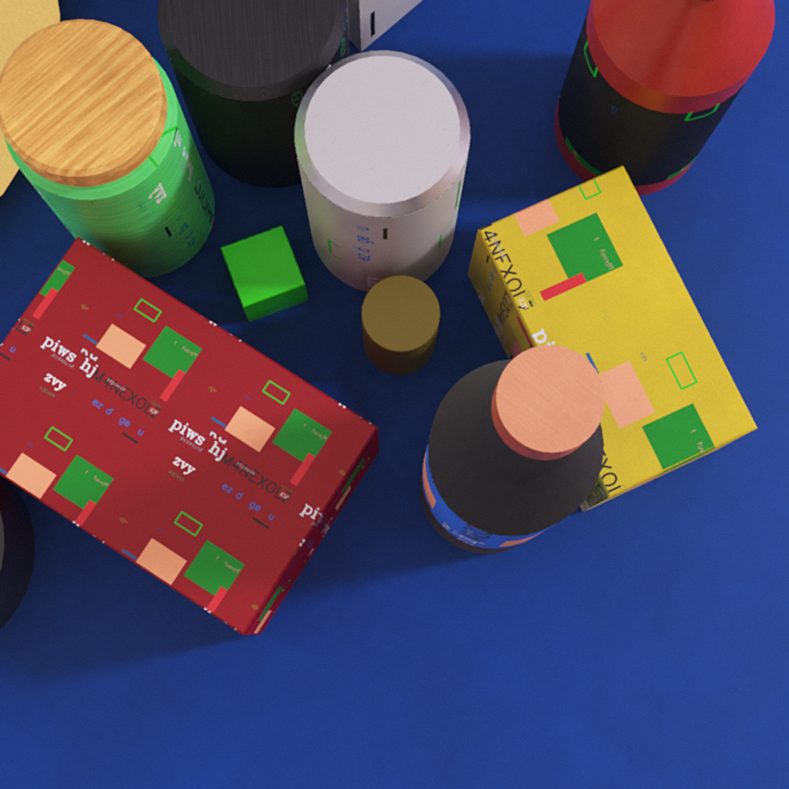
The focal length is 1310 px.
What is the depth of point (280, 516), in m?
0.510
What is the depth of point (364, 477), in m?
0.589
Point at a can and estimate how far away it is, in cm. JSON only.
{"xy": [251, 76], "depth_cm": 50.5}
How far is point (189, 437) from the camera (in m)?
0.515
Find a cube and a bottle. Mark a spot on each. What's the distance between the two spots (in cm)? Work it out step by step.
Cube: at (265, 273), depth ≈ 57.5 cm
Bottle: at (514, 449), depth ≈ 37.4 cm
Gap across the image ≈ 11.4 cm
Depth gap = 57.5 - 37.4 = 20.1 cm
Distance = sqrt(gap across the image^2 + depth gap^2) = sqrt(11.4^2 + 20.1^2) = 23.1 cm
